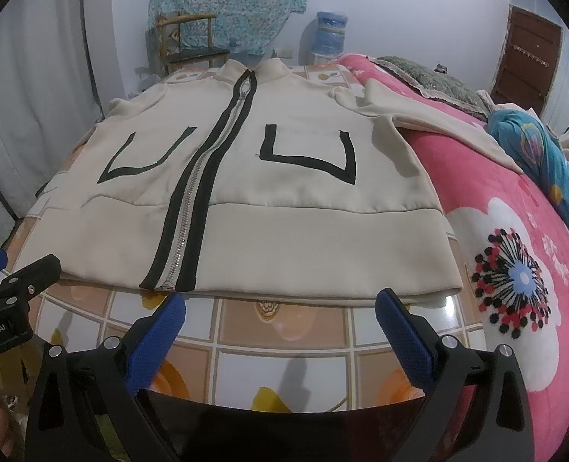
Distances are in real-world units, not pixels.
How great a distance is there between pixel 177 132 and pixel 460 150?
1.494 feet

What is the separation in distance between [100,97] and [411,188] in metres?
2.15

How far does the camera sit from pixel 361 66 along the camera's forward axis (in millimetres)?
586

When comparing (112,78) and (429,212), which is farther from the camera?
(112,78)

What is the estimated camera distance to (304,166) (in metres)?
0.25

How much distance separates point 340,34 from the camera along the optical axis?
1349 millimetres

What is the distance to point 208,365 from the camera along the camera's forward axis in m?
0.14

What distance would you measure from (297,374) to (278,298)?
0.06 metres

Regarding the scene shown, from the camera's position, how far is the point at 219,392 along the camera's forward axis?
13.0 cm

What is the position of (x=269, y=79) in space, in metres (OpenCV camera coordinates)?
(-0.031, -0.337, 0.447)

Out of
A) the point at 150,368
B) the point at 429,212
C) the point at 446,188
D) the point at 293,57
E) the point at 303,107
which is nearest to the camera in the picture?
the point at 150,368

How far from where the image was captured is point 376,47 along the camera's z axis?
1.46 meters

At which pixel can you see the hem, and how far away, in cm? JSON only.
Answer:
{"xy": [319, 293], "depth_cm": 17.3}

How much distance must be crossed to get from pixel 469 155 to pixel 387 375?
35.5cm

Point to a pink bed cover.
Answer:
(510, 243)

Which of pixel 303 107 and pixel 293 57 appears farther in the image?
pixel 293 57

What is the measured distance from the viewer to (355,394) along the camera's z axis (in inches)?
5.18

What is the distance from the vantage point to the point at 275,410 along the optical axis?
125 millimetres

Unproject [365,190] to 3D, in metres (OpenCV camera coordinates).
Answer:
(0.090, -0.045, 0.248)
